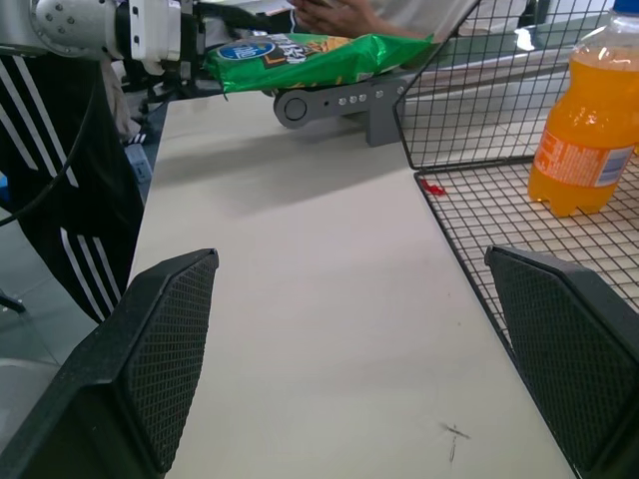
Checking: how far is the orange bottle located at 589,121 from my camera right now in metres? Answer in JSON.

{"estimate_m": 0.267}

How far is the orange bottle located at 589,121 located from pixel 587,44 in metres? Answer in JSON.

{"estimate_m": 0.052}

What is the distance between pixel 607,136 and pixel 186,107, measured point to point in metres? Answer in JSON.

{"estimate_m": 0.512}

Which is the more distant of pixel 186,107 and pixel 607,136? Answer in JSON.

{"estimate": "pixel 186,107"}

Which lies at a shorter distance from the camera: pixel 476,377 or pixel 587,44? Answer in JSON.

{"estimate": "pixel 476,377"}

